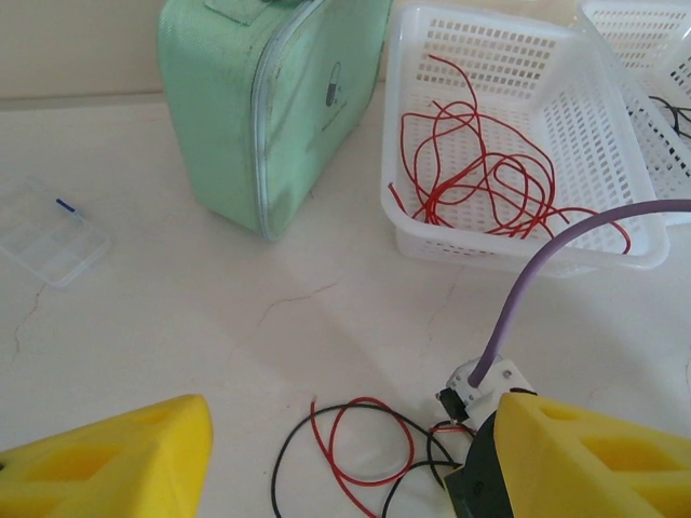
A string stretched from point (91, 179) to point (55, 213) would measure 5.2 centimeters.
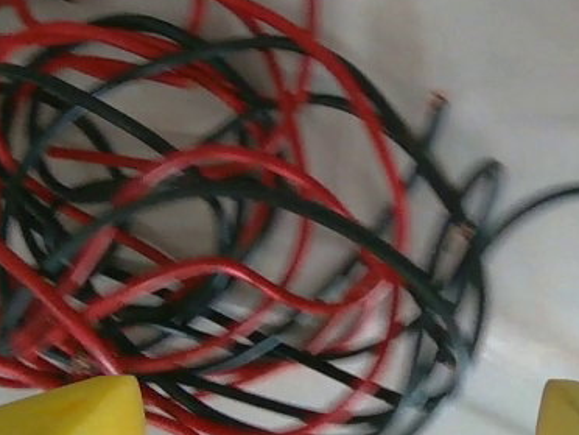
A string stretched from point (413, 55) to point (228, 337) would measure 8.4 centimeters.
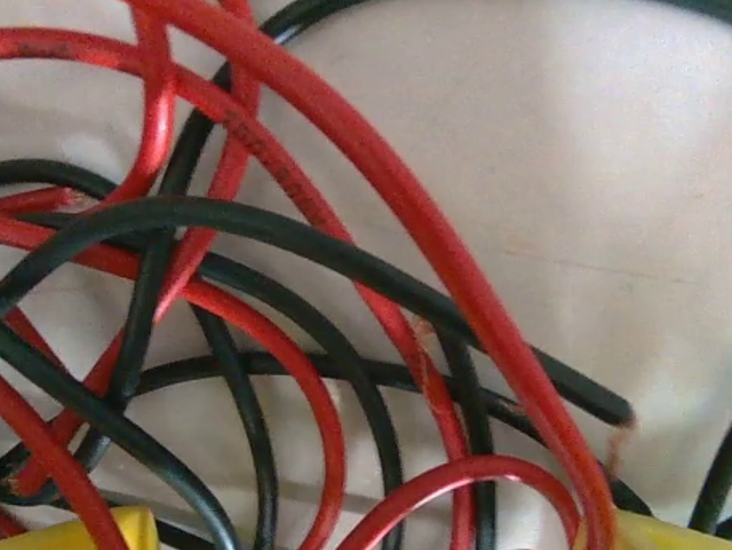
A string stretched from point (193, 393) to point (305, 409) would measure 1.7 centimeters.
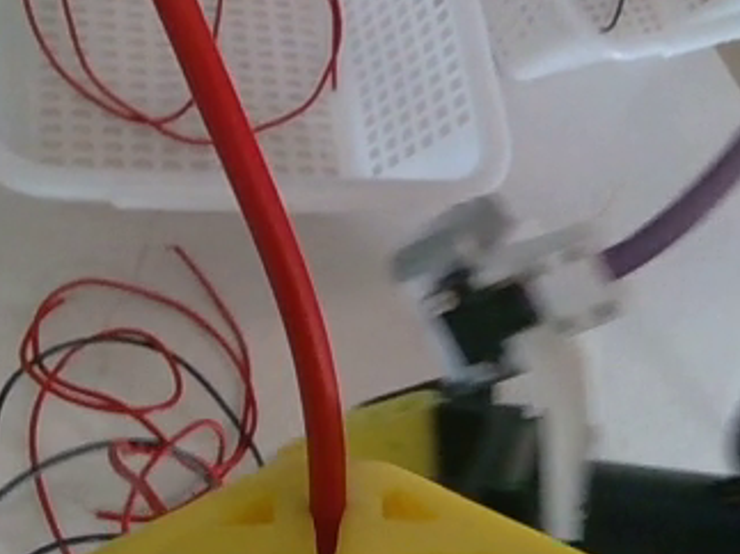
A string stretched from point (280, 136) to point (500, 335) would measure 32.4 centimeters.
